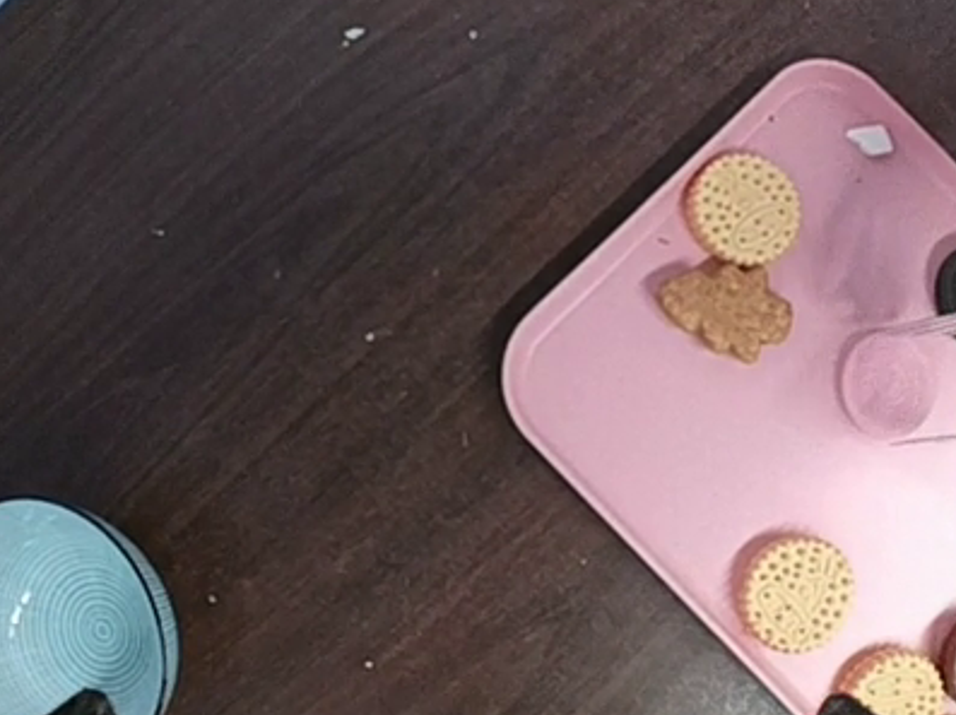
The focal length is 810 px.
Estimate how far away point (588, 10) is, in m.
0.348
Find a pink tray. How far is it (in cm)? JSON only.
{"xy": [704, 453], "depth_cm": 30.9}
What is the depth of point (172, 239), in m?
0.348
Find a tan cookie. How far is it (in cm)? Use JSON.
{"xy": [740, 201], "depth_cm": 31.4}
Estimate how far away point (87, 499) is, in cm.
33.3
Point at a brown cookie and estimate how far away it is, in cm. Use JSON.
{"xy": [726, 306], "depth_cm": 30.8}
